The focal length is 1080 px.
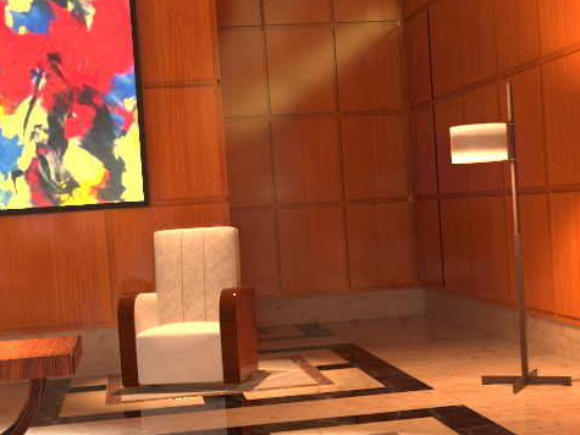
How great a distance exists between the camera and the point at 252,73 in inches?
382

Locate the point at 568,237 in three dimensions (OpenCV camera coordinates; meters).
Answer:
(1.68, 0.12, 6.48)

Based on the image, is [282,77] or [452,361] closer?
[452,361]

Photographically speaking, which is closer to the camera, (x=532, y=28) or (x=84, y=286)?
(x=532, y=28)

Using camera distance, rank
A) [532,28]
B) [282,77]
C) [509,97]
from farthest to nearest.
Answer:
1. [282,77]
2. [532,28]
3. [509,97]

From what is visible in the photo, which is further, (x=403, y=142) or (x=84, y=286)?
(x=403, y=142)

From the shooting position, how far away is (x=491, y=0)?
7579 mm

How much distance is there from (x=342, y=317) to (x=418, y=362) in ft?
9.44

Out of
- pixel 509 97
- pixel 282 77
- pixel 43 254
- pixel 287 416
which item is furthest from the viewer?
pixel 282 77

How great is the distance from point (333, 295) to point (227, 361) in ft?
11.6

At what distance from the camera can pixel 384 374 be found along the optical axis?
6.61 metres

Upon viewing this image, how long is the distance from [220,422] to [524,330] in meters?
1.75

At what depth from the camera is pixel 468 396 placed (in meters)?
5.69

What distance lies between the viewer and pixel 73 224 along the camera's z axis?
288 inches

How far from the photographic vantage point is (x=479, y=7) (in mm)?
7842

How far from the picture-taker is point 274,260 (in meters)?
9.73

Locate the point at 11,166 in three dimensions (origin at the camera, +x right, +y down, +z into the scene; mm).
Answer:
(-1838, -333, 7200)

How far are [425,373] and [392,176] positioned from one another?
3592 millimetres

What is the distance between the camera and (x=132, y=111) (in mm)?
7316

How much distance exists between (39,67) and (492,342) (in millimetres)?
3665

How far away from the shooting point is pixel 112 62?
730cm

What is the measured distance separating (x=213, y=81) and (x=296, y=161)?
7.86 feet

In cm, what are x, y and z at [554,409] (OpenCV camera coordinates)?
(128, 93, 519)
